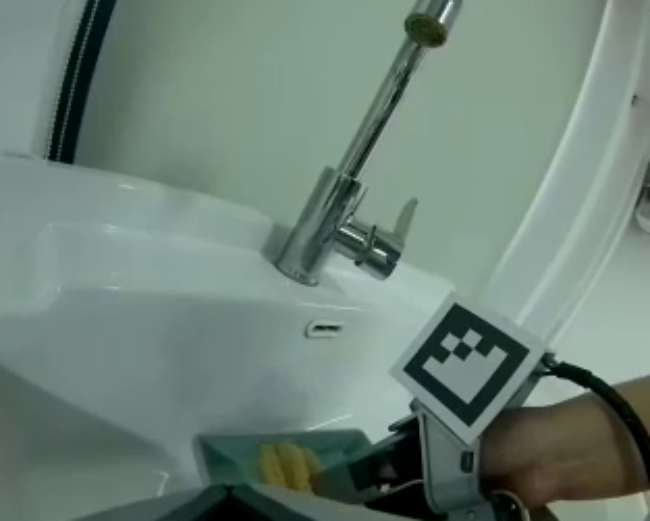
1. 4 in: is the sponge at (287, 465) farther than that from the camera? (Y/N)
Y
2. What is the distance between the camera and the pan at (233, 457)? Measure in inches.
8.4
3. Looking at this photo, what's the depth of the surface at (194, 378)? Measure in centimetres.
20.4
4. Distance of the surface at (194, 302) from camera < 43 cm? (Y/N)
Y
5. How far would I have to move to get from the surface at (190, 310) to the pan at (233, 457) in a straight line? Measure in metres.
0.132
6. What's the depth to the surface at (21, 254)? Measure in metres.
0.139
